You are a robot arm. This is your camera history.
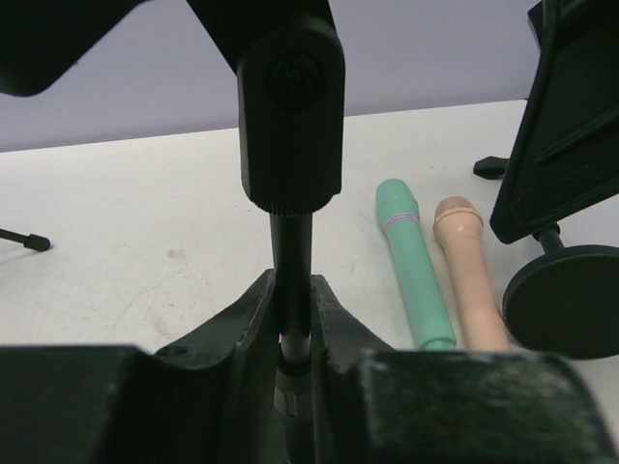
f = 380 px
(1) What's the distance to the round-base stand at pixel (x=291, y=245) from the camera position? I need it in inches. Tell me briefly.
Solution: The depth is 4.4 inches.
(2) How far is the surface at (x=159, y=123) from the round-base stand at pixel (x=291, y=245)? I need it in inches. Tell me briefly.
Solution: Looks like 21.3 inches.
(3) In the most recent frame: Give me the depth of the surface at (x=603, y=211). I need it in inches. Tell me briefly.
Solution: That's 18.0 inches.
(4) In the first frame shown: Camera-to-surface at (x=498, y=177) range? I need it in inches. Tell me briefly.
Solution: It's roughly 19.8 inches from the lens.
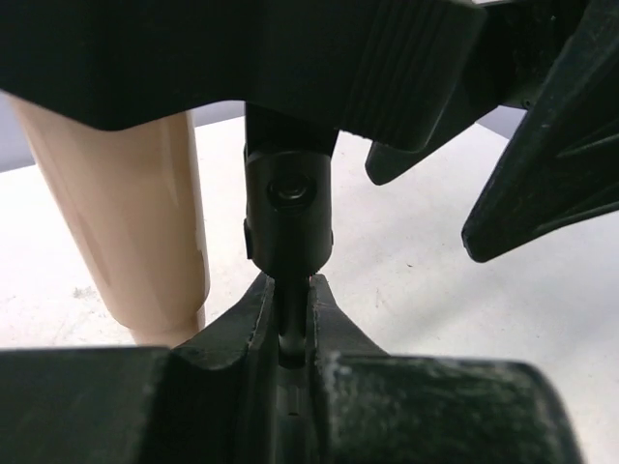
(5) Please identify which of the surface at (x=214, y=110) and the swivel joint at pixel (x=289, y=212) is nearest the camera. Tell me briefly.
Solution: That would be the swivel joint at pixel (x=289, y=212).
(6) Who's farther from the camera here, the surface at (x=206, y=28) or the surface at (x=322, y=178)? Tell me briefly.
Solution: The more distant is the surface at (x=322, y=178).
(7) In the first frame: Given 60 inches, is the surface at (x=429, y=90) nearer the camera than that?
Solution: yep
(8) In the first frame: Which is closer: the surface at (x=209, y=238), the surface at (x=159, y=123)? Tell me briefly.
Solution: The surface at (x=209, y=238) is the nearer one.
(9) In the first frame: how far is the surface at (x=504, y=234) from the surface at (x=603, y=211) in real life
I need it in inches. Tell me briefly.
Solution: 16.0 inches
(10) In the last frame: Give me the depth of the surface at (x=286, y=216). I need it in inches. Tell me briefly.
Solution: The surface at (x=286, y=216) sits about 3.8 inches away.
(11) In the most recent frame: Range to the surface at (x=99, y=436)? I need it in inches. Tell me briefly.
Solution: About 1.2 inches from the camera.
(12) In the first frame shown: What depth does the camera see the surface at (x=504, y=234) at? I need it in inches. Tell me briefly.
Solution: Roughly 6.3 inches.
